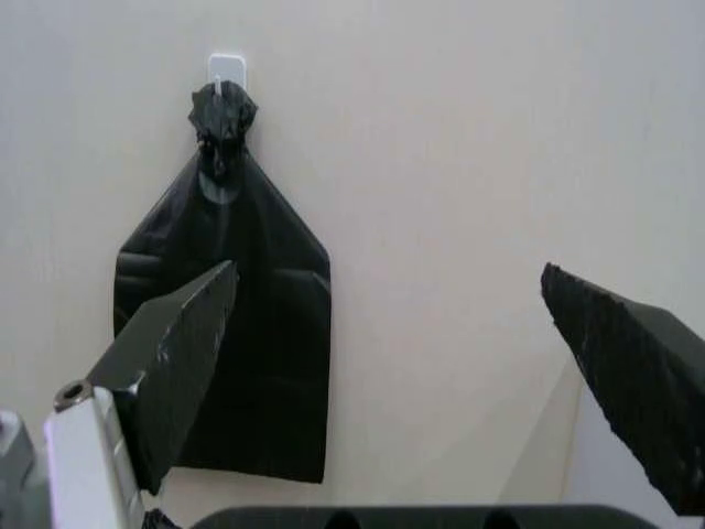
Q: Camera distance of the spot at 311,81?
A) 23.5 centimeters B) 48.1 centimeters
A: B
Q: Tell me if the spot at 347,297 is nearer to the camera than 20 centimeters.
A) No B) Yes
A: A
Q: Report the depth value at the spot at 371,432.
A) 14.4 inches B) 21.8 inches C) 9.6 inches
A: B
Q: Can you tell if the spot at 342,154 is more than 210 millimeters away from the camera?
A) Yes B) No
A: A
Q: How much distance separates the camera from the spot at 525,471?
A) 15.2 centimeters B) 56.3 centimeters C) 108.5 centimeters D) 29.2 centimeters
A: B
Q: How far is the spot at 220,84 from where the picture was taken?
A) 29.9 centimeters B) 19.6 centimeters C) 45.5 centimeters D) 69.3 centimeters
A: C
